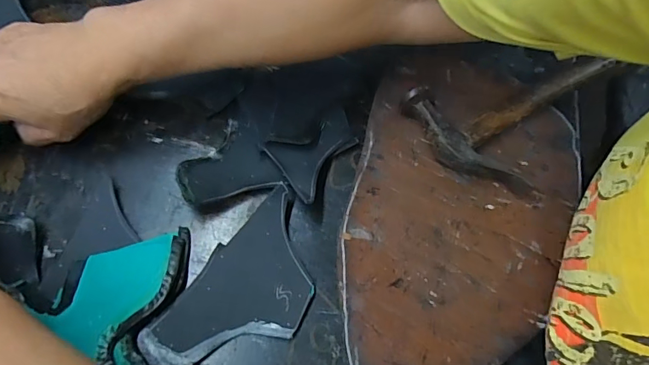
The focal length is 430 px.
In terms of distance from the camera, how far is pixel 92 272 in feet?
1.00

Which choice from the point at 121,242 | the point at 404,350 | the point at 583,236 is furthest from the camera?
the point at 121,242

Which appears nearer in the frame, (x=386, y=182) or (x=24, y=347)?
(x=24, y=347)

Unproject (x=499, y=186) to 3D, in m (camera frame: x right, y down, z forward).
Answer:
(0.136, 0.003, 0.336)

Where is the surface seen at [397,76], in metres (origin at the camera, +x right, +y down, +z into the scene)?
(0.063, -0.092, 0.375)

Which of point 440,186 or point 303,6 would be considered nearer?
point 303,6

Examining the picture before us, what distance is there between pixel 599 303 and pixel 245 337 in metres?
0.22

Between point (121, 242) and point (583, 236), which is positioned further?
point (121, 242)

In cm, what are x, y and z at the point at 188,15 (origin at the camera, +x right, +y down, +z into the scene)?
(-9.0, -11.0, 28.5)

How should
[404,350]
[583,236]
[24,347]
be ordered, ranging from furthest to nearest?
[404,350] → [583,236] → [24,347]

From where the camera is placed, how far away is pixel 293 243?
33.1 centimetres

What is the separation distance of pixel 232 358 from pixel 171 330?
1.82 inches

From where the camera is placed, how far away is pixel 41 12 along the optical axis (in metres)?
0.40

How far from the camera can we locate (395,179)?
1.100ft

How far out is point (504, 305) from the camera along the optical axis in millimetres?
304

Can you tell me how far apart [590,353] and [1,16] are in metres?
0.51

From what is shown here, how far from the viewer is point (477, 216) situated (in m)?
0.33

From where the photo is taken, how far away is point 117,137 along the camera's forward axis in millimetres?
358

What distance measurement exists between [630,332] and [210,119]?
319 millimetres

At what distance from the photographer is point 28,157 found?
0.34 meters

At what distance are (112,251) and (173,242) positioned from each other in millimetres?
43

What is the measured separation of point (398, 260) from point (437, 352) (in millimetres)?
65

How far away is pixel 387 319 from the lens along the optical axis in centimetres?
29.5
